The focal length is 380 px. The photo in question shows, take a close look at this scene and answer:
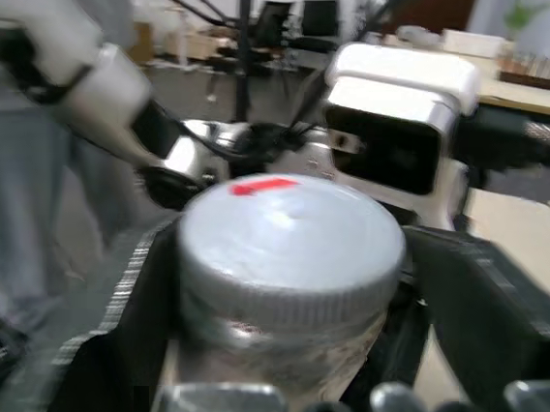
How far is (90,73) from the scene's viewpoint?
0.804 ft

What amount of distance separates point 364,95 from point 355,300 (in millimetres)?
80

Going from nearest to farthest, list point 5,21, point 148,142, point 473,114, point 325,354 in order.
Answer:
point 325,354 < point 473,114 < point 5,21 < point 148,142

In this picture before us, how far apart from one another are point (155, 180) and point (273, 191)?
0.221 meters

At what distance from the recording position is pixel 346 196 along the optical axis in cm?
10.0

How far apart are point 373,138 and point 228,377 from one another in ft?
0.301

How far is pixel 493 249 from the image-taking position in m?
0.076

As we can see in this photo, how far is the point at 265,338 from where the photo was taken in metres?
0.072

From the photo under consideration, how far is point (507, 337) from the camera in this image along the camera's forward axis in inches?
2.54

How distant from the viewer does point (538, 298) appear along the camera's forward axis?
6.5cm

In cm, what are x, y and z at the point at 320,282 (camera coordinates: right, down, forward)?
(0.9, 1.4, 7.2)

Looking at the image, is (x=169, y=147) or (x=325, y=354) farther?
(x=169, y=147)

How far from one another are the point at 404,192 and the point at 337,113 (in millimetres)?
41

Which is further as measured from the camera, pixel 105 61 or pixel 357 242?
pixel 105 61

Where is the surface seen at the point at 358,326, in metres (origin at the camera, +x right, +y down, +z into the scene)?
(0.016, 0.024, 0.075)

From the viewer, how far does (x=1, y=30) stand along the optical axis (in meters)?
0.206

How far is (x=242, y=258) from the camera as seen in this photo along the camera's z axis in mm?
75

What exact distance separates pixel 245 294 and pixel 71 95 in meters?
0.232

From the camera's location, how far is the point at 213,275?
2.82 inches

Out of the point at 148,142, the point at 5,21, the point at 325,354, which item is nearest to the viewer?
the point at 325,354

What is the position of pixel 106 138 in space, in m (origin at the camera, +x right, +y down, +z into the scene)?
(-0.121, -0.049, 0.272)

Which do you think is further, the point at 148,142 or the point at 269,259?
the point at 148,142
